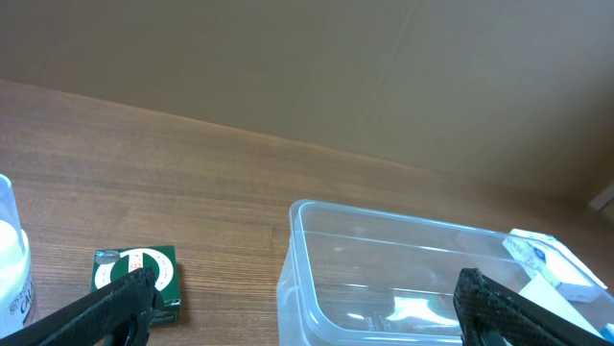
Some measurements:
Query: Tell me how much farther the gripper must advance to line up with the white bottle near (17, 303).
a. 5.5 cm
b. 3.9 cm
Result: b. 3.9 cm
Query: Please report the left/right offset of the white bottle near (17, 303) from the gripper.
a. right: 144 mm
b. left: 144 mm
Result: b. left: 144 mm
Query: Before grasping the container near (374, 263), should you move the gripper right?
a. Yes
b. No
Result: a. Yes
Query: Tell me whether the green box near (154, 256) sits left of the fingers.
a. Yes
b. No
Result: a. Yes
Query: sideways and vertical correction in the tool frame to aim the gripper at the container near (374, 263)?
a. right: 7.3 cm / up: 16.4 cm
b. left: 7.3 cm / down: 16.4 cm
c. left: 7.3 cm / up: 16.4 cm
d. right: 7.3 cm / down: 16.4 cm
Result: d. right: 7.3 cm / down: 16.4 cm
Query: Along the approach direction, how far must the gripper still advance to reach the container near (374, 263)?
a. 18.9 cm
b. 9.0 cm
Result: a. 18.9 cm
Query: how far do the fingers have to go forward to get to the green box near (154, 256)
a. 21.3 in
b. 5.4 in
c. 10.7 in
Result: b. 5.4 in
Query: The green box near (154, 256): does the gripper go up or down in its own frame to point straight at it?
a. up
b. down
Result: b. down
